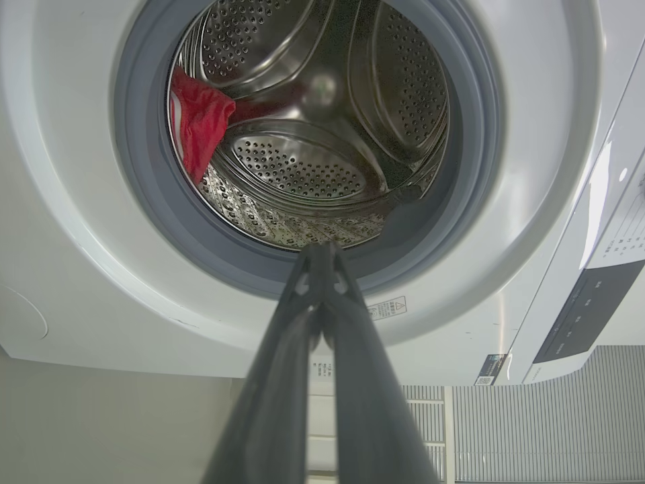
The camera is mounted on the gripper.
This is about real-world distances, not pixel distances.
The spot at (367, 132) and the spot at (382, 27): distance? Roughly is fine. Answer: 19 cm
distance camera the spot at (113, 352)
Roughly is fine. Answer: 45 cm
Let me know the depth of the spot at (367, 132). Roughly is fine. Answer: 67 cm
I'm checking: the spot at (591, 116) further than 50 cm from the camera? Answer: no
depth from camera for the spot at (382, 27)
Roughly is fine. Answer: 56 cm
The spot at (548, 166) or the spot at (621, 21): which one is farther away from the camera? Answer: the spot at (548, 166)
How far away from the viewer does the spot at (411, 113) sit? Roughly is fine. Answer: 63 cm
